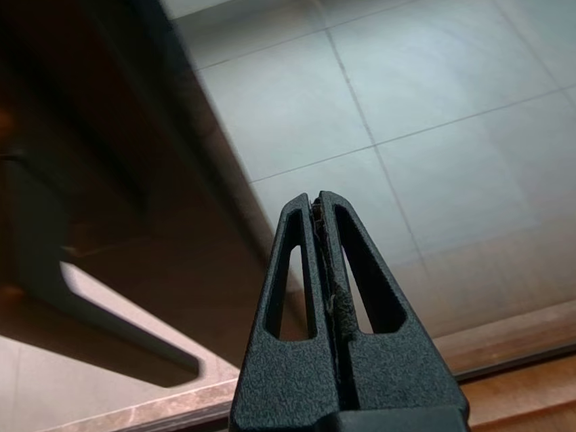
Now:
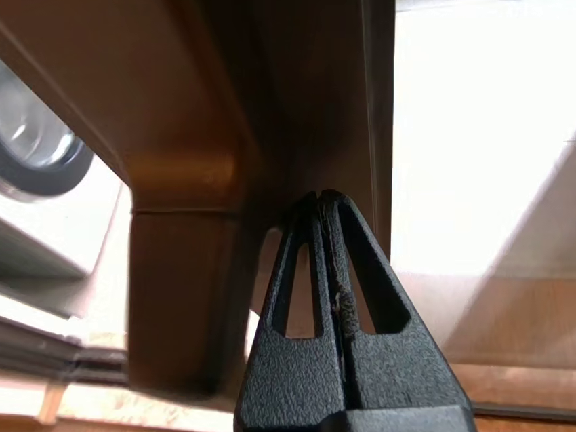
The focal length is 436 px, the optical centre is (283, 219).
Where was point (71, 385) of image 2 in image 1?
out of view
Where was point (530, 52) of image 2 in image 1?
[332, 67]
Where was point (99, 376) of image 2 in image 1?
out of view
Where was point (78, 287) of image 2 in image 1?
out of view
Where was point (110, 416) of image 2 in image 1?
out of view
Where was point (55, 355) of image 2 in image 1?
out of view
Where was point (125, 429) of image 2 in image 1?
out of view
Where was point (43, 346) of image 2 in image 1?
out of view
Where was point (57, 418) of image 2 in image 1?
out of view
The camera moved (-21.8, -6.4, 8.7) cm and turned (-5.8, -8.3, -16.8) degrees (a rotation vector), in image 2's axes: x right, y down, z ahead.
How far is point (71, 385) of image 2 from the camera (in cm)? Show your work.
Match in image 1: out of view, so can't triangulate
Depth by eye ≈ 121.8 cm
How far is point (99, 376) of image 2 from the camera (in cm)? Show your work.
Match in image 1: out of view, so can't triangulate
Depth by eye ≈ 119.2 cm
